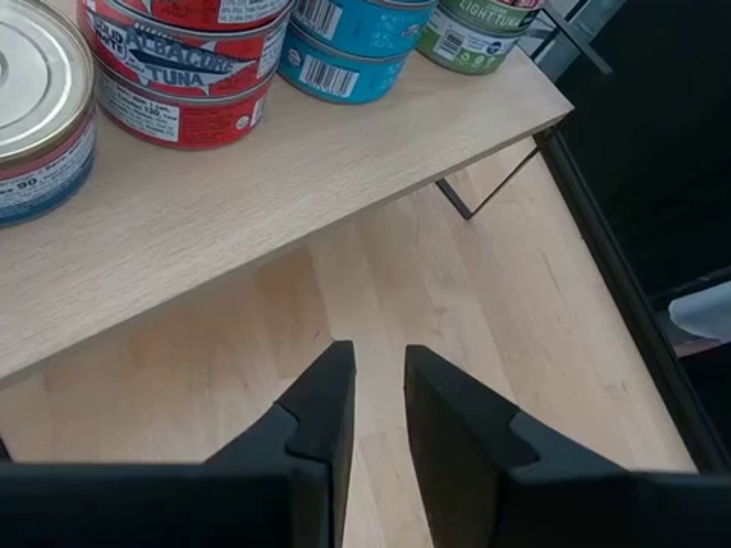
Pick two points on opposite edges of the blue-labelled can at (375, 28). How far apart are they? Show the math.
Real span ≈ 5.9 cm
Endpoints: (302, 28), (421, 28)
Span in pixels = 421 − 302 = 119 px
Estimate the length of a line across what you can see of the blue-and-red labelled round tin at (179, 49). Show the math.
Real span ≈ 7.2 cm
Endpoints: (92, 47), (280, 52)
Span in pixels = √((280 − 92)² + (52 − 47)²) = 188 px
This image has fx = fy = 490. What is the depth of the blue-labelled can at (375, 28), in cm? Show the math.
Distance = focal length × real span ÷ span in pixels = 490 × 5.9 ÷ 119 = 24.3 cm
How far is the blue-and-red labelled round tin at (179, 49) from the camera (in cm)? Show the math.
Distance = focal length × real span ÷ span in pixels = 490 × 7.2 ÷ 188 = 18.8 cm
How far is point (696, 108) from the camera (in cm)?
116.8
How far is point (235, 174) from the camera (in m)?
0.229
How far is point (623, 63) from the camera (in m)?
1.259
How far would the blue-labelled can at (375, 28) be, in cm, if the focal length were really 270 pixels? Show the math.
Distance = focal length × real span ÷ span in pixels = 270 × 5.9 ÷ 119 = 13.4 cm
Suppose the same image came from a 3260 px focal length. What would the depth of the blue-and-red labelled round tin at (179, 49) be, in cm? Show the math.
Distance = focal length × real span ÷ span in pixels = 3260 × 7.2 ÷ 188 = 124.9 cm
